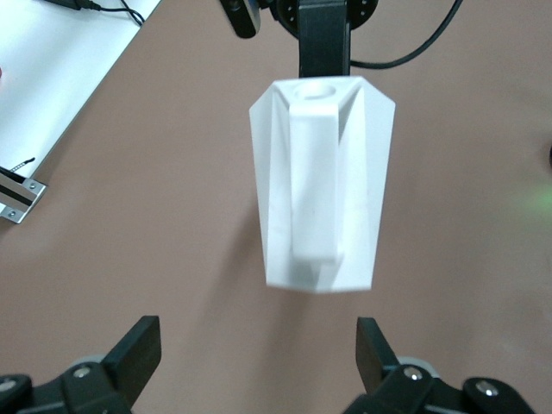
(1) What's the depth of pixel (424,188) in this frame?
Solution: Close to 66.0 cm.
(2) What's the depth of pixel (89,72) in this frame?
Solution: Close to 68.7 cm.
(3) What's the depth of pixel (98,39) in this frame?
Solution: Close to 71.5 cm.
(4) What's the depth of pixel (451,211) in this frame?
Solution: Close to 64.8 cm.
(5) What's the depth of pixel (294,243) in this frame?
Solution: Close to 19.6 cm.
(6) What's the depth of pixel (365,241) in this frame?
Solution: Close to 20.0 cm.
